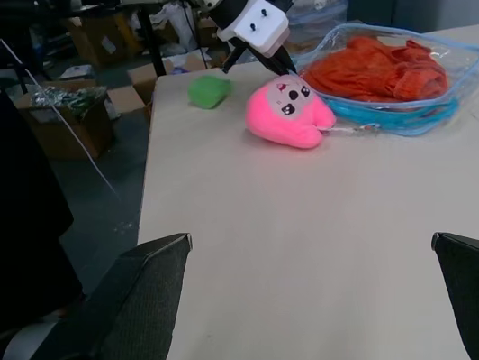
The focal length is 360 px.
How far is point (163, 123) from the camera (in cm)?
47.9
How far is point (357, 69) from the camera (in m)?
0.463
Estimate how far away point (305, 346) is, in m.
0.221
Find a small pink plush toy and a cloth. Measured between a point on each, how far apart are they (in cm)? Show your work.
Small pink plush toy: at (284, 111), depth ≈ 37.8 cm
Cloth: at (371, 70), depth ≈ 45.4 cm
Difference across the image ≈ 13.4 cm
Depth difference = 45.4 - 37.8 = 7.6 cm
Distance = √(difference across the image² + depth difference²) = √(13.4² + 7.6²) = 15.4 cm
